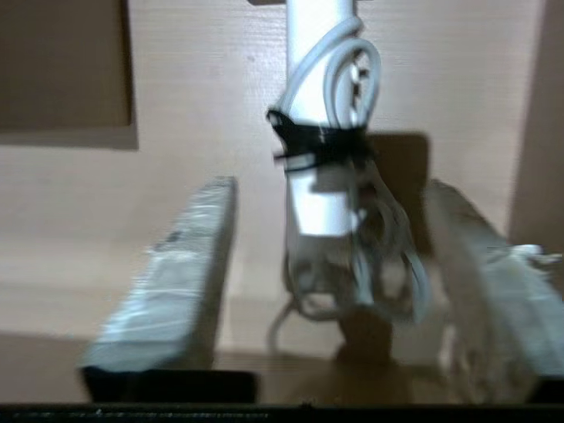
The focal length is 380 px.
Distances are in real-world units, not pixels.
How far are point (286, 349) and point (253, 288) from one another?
0.05 meters

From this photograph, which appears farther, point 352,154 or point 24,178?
point 24,178

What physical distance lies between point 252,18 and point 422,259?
189mm

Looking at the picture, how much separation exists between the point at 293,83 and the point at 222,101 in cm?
7.3

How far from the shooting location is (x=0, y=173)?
11.36 inches

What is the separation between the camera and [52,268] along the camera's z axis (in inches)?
11.83

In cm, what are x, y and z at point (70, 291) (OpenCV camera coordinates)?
(-16.3, 6.2, 30.2)

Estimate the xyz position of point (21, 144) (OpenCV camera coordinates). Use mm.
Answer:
(-183, -47, 277)

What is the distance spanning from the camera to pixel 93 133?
0.27m

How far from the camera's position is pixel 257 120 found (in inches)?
9.93

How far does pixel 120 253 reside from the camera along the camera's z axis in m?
0.29

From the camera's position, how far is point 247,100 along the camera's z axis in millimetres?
251

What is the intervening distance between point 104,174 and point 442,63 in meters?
0.24

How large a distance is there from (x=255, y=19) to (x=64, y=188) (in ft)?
0.59

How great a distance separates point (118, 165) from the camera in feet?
0.90

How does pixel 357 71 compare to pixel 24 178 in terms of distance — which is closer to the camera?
pixel 357 71

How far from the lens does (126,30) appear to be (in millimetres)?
251

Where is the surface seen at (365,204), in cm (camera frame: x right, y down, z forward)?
(4.7, -0.4, 21.0)

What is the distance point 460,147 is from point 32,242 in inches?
12.41

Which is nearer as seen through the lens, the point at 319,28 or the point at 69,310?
the point at 319,28

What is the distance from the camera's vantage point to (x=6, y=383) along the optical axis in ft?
0.84
